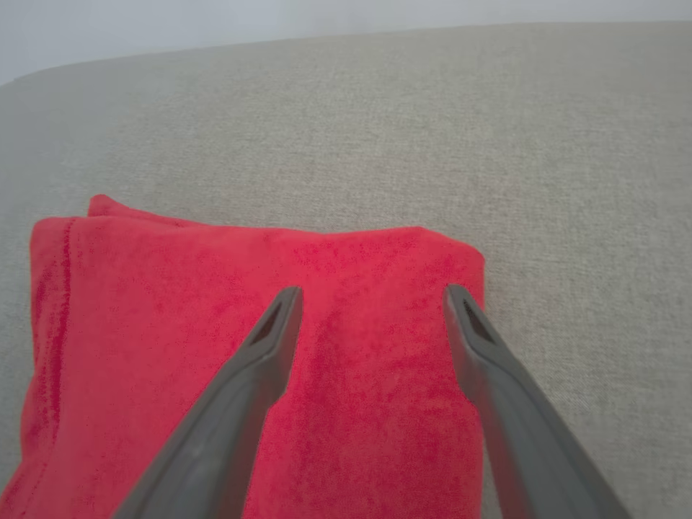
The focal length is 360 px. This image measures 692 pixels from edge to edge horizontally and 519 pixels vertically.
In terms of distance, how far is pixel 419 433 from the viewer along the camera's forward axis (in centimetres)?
12.4

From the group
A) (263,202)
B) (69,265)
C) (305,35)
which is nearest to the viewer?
(69,265)

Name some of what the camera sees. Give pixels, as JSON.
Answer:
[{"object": "red garment", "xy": [225, 346]}]

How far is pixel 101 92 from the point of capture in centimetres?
37.7

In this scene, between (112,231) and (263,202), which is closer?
(112,231)

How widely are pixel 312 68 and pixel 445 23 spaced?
0.251 metres

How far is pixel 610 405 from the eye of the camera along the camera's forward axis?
0.129m

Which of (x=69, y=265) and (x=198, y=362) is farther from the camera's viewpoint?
(x=69, y=265)

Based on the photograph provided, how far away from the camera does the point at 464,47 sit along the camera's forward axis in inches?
11.43

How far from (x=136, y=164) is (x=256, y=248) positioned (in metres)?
0.176

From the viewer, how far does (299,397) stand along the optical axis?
0.464 ft

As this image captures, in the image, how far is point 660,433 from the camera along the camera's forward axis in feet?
0.395

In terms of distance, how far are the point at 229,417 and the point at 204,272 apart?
0.358 ft

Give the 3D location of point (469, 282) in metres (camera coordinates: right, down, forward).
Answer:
(0.055, 0.010, 0.152)

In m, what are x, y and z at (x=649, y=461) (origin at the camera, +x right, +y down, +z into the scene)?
(0.119, 0.080, 0.117)

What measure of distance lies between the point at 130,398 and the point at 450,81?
10.93 inches

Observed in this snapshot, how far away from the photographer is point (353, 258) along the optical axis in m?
0.165

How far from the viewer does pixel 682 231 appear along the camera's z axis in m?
0.157
